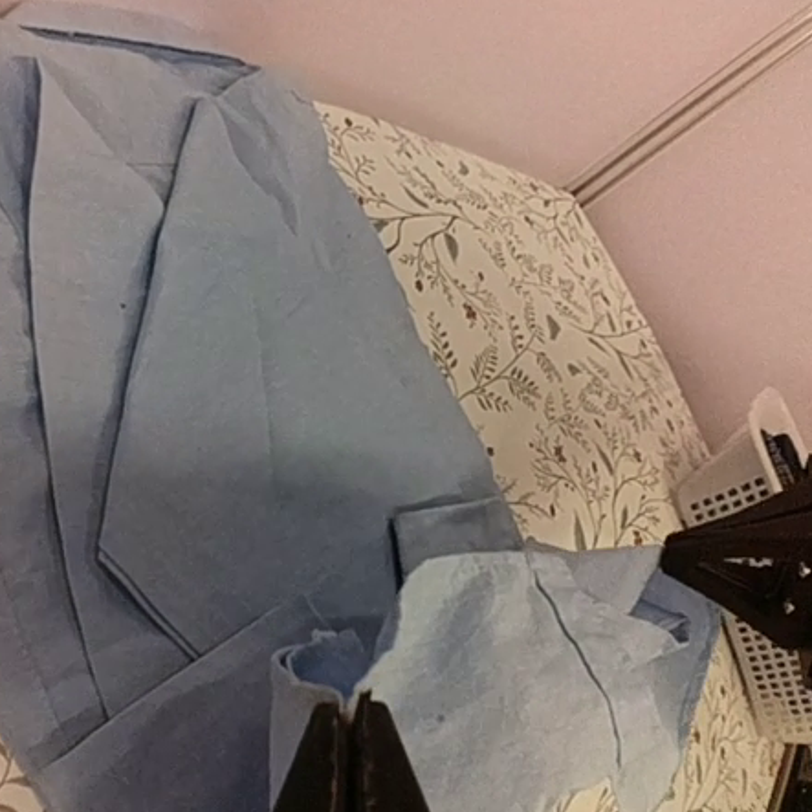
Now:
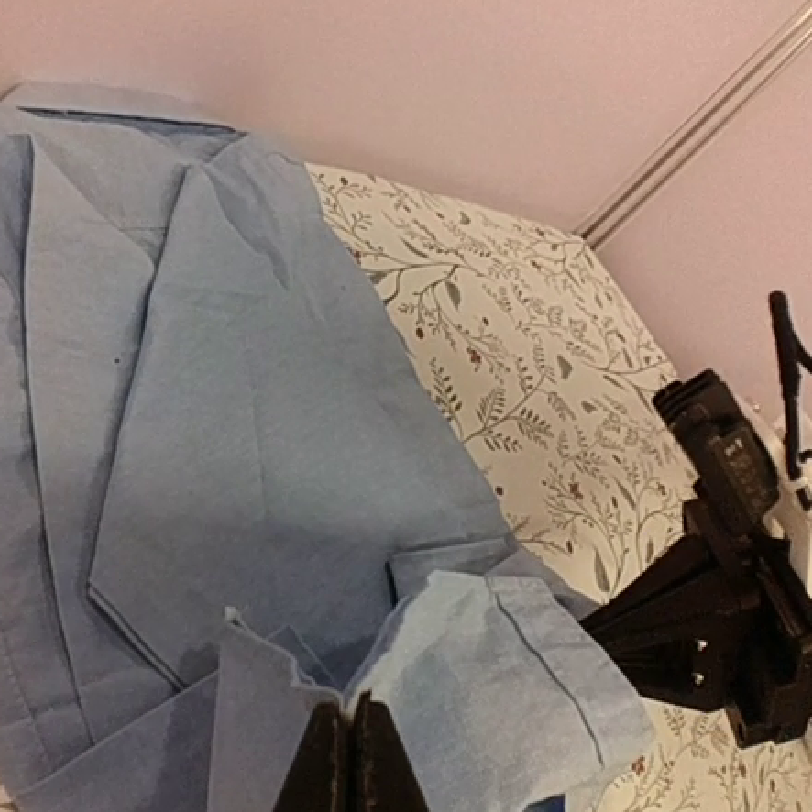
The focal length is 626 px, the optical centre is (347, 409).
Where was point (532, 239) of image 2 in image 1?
[526, 193]
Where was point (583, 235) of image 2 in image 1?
[574, 192]
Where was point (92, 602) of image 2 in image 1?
[102, 567]
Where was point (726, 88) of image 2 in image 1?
[734, 65]
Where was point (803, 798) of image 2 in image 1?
[749, 766]
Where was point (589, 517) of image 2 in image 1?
[571, 481]
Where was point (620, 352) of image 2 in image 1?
[604, 315]
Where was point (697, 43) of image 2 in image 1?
[712, 18]
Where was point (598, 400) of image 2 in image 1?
[583, 363]
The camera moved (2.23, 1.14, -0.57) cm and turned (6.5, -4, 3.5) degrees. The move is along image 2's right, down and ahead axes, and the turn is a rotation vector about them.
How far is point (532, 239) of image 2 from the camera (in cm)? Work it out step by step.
Match in image 1: (526, 193)
Lens distortion: too large to triangulate
Depth ≈ 62.4 cm
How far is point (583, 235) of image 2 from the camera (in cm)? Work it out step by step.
Match in image 1: (574, 192)
Lens distortion: too large to triangulate
Depth ≈ 78.6 cm
